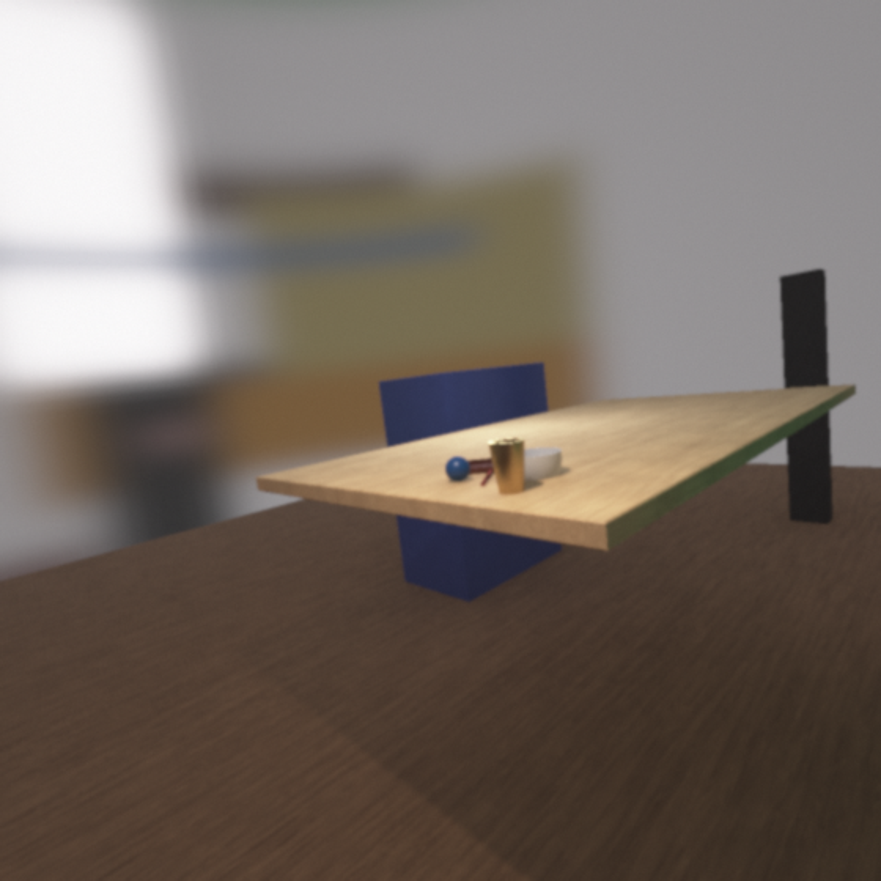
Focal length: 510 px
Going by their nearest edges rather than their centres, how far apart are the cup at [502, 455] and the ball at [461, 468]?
Roughly 86 mm.
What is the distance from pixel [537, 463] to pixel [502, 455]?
Roughly 88 mm.
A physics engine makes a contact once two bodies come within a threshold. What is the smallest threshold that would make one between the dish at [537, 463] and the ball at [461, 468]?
Roughly 57 mm.
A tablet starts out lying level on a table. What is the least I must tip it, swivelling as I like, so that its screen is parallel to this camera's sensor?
Roughly 83°.
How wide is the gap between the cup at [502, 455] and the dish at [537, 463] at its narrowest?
Roughly 37 mm.
